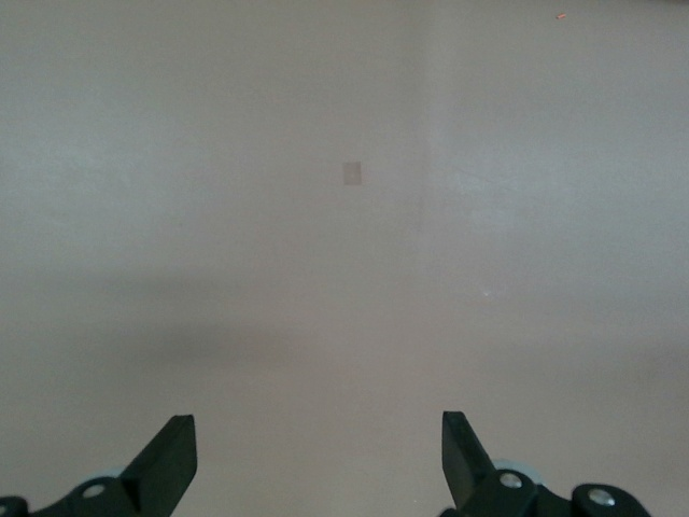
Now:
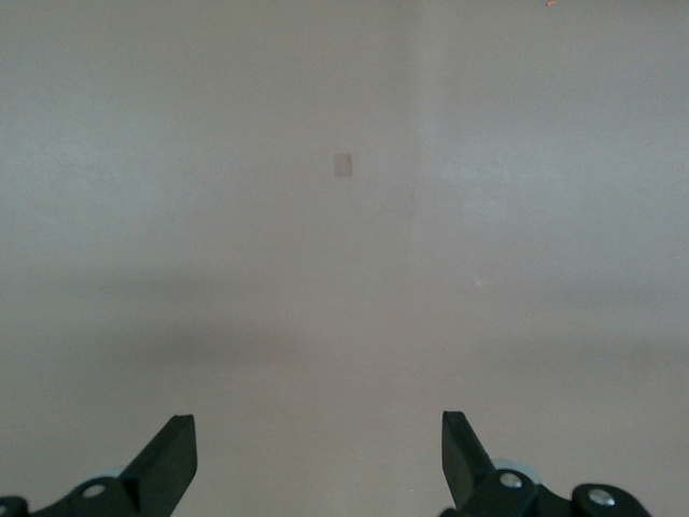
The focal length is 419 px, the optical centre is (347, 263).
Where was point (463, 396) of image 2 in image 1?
[469, 402]
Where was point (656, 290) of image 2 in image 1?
[663, 303]
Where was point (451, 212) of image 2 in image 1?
[459, 222]
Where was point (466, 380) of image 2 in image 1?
[472, 391]
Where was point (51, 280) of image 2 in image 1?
[57, 284]
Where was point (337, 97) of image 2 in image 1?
[347, 106]
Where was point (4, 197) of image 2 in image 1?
[13, 200]
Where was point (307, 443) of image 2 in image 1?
[311, 451]
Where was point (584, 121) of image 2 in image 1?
[593, 133]
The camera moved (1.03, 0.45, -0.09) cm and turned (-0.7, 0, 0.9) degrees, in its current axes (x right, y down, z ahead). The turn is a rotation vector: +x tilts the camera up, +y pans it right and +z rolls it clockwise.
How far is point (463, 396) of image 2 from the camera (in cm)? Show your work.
Match in image 1: (469, 402)
Lens distortion: small
Corrected for the turn = (469, 402) rotated by (0.7, 0, -0.9) degrees = (471, 394)
Shift in x = 471 - 463 = 8 px, too small to triangulate
Depth ≈ 59.1 cm
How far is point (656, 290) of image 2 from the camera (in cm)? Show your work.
Match in image 1: (663, 303)
Lens distortion: small
Corrected for the turn = (663, 303) rotated by (0.7, 0, -0.9) degrees = (663, 293)
Shift in x = 663 - 656 = 7 px, too small to triangulate
Depth ≈ 58.3 cm
